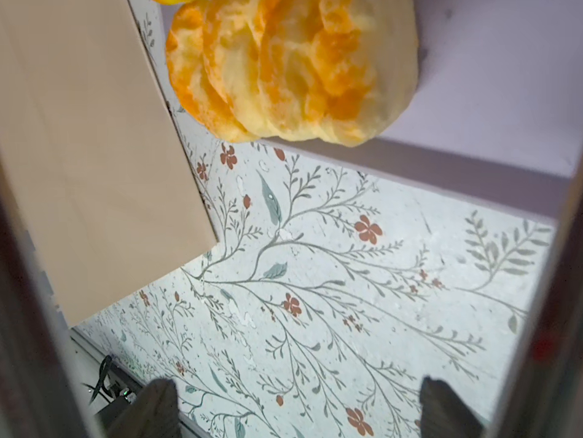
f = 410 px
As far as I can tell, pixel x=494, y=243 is 157 mm from the camera.
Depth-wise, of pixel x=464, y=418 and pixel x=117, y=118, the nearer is pixel x=464, y=418.
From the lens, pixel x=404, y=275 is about 194 mm away.
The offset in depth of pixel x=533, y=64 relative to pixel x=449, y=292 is -58 mm.
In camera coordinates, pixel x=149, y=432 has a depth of 84 mm.
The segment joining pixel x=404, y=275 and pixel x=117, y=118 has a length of 197 mm.
